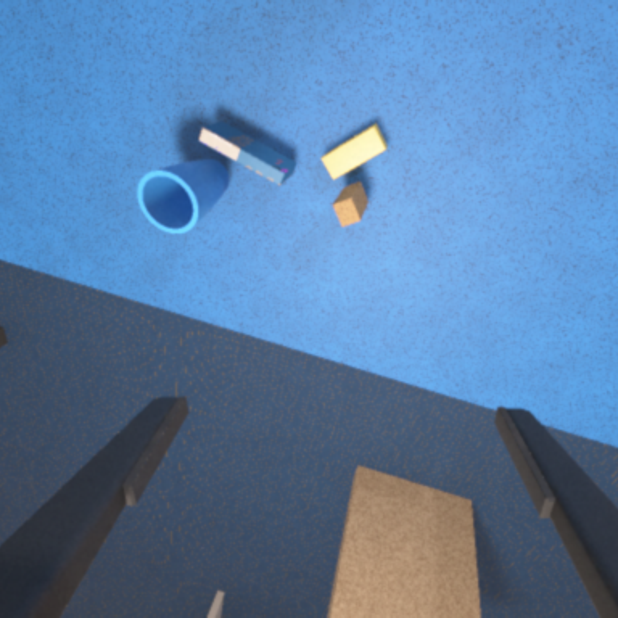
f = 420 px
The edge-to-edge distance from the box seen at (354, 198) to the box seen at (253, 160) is 5.7 cm.
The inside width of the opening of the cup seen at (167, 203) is 5.2 cm.
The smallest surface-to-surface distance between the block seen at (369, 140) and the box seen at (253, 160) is 3.2 cm.
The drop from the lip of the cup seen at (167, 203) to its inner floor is 9.3 cm.
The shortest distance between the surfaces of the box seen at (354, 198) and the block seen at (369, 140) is 1.5 cm.
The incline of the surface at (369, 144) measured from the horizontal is 0°.
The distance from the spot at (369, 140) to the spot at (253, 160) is 11.8 cm.
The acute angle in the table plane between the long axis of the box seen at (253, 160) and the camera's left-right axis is 24°.
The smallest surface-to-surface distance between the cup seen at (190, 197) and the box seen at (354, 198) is 12.5 cm.
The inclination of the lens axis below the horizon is 54°.
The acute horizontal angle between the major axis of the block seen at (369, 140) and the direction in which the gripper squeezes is 32°.
